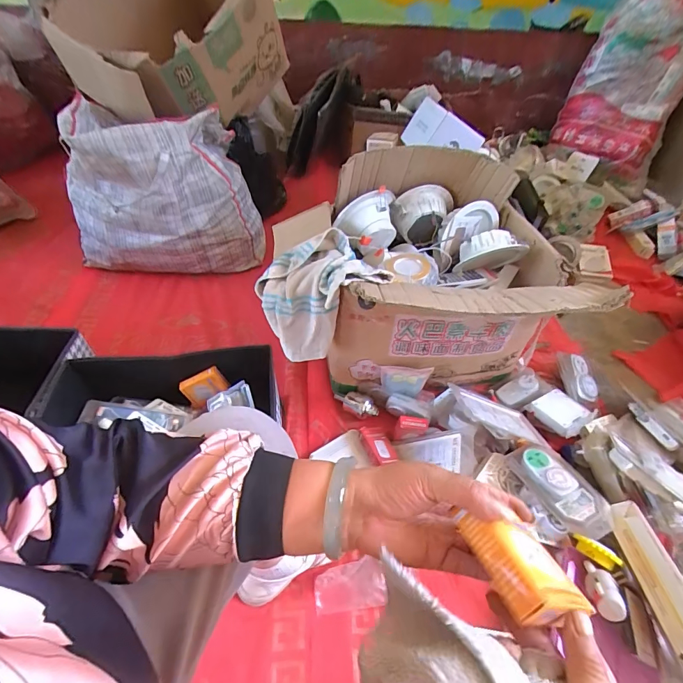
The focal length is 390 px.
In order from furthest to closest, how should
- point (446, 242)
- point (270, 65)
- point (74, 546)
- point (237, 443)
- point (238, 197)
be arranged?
point (270, 65) > point (238, 197) > point (446, 242) > point (237, 443) > point (74, 546)

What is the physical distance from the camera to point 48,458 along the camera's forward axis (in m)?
0.247

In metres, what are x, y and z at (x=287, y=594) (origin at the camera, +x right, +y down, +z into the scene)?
(-0.096, 0.448, 0.695)

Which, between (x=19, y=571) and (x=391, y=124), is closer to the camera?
(x=19, y=571)

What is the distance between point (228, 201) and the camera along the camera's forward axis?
1169 millimetres

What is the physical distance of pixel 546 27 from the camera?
1666mm

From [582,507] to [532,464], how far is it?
105 millimetres

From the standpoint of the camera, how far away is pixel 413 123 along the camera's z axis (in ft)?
3.616

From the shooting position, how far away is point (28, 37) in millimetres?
1798

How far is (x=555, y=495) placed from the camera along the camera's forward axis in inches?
28.96

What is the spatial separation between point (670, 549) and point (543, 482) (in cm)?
28.9

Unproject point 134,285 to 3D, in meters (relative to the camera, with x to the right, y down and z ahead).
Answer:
(-0.637, -0.173, 1.209)

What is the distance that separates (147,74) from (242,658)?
1.534 meters

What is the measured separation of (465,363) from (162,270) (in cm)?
97.4

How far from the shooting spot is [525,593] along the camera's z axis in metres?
0.237

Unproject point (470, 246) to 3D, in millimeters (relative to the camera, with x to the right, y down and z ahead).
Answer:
(294, -218, 898)

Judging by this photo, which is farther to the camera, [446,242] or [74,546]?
[446,242]

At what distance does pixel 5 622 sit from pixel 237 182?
1.236m

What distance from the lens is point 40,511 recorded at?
22.0 cm

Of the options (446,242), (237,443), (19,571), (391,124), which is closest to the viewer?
(19,571)

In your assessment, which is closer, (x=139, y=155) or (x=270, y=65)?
(x=139, y=155)

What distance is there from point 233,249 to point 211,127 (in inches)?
13.65

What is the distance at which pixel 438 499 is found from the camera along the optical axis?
11.18 inches
